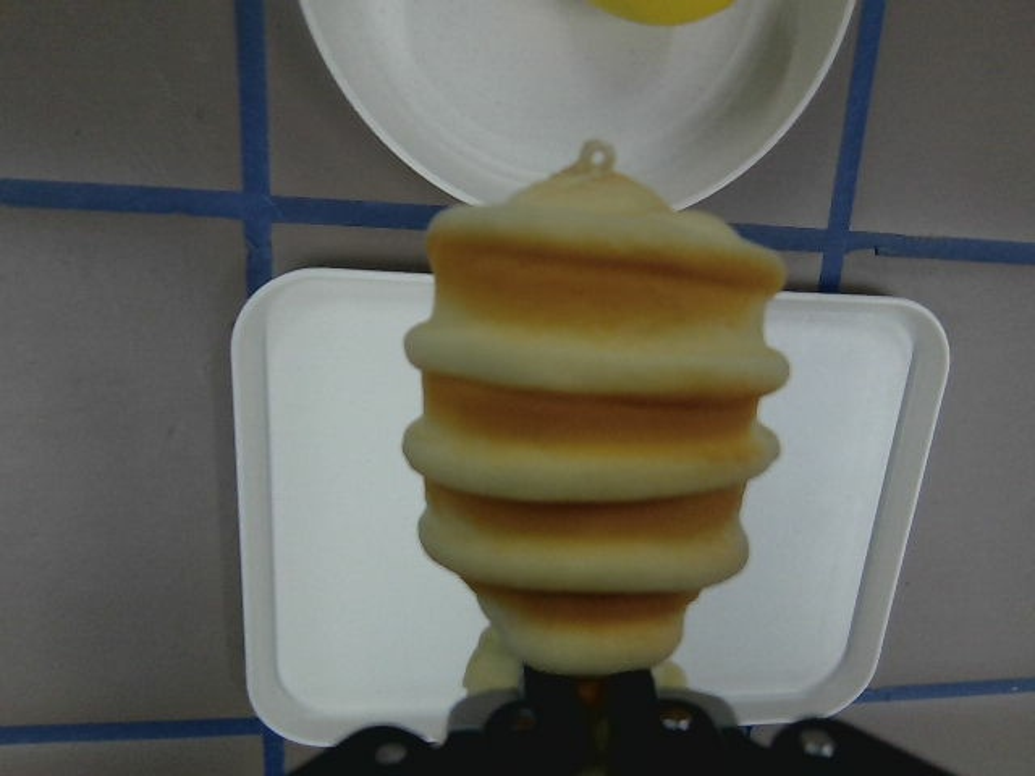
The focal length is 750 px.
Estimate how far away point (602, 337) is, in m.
0.124
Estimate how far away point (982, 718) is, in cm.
42.2
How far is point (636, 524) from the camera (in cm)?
12.9
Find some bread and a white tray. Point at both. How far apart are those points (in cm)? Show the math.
Bread: at (587, 443), depth ≈ 12.4 cm
White tray: at (361, 631), depth ≈ 34.6 cm
Offset across the image ≈ 13.3 cm
Depth offset = 34.6 − 12.4 = 22.2 cm
Straight-line distance = √(offset across the image² + depth offset²) = √(13.3² + 22.2²) = 25.9 cm
